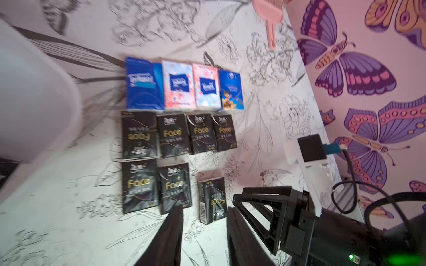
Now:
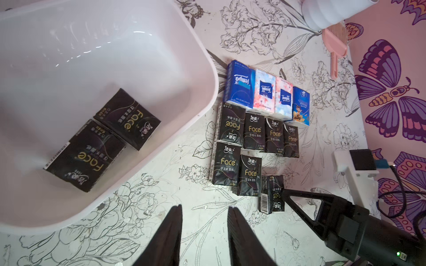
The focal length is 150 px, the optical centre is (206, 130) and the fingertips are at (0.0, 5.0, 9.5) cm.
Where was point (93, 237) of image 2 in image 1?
out of view
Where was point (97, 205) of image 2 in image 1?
out of view
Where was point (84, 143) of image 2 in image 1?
out of view
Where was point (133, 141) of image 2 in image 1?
out of view
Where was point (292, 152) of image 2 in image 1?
[228, 144]
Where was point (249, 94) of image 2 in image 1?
[155, 95]
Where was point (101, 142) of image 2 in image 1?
out of view
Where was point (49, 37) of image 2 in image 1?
out of view
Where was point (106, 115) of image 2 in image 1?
out of view
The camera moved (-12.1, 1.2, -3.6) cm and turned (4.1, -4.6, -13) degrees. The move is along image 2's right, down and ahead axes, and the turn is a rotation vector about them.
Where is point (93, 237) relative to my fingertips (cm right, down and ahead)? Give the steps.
In image 1: out of view, so can't triangulate
Estimated depth ~ 18.0 cm
Right of the camera ~ -13.5 cm
Down from the camera ~ 12.0 cm
Offset = (right, down, depth) - fingertips = (-13.5, 12.0, 18.0) - (0.0, 5.0, 9.5) = (-13.5, 7.0, 8.5) cm
Between the fingers? no
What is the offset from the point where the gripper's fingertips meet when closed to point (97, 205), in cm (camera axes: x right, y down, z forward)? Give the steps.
In image 1: out of view, so can't triangulate
Estimated depth ~ 13.2 cm
Right of the camera ~ -9.6 cm
Down from the camera ~ 6.2 cm
Offset = (right, down, depth) - fingertips = (-9.6, 6.2, 13.2) - (0.0, 5.0, 9.5) = (-9.6, 1.2, 3.7) cm
Between the fingers? no
